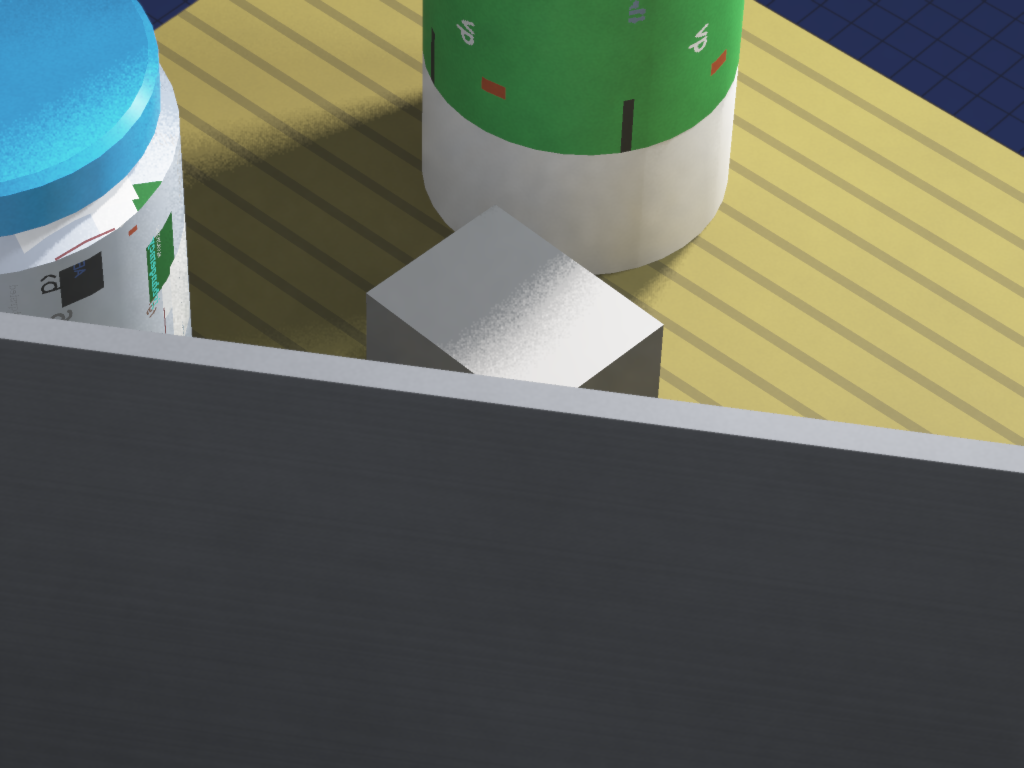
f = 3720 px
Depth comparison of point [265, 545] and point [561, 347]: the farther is point [561, 347].
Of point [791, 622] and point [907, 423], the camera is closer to point [791, 622].
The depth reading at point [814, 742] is 0.616 m.
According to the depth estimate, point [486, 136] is 0.872 m from the camera.
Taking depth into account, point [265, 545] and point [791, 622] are 0.086 m apart.
